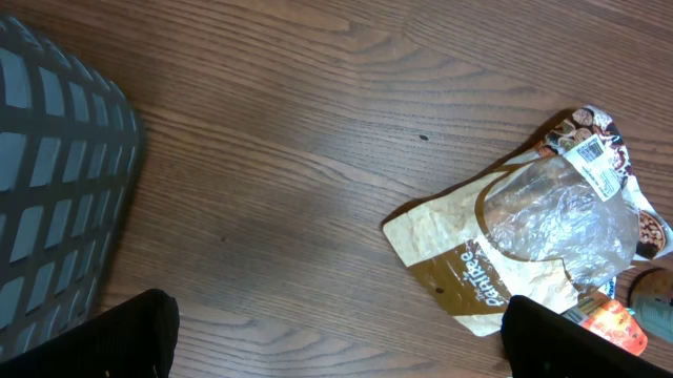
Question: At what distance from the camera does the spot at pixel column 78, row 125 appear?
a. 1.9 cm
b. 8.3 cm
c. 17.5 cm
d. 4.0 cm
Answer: c. 17.5 cm

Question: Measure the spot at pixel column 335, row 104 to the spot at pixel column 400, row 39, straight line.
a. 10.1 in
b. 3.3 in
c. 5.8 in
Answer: b. 3.3 in

